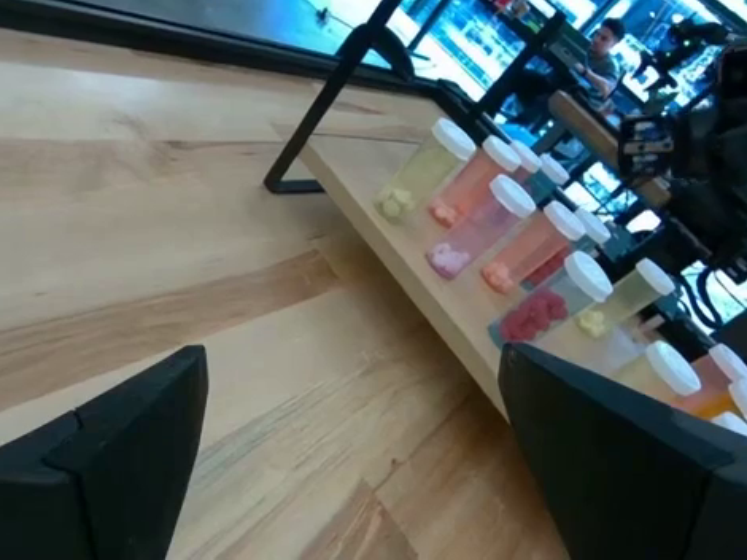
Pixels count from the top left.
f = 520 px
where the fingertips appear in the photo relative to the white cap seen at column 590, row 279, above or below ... below
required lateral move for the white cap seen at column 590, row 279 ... right
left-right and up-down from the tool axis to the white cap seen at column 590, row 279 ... right 127 millimetres, then down 30 millimetres
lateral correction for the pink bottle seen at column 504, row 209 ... right
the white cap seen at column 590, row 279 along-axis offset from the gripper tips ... 138 millimetres
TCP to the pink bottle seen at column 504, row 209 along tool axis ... 169 millimetres
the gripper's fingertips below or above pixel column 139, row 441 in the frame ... above
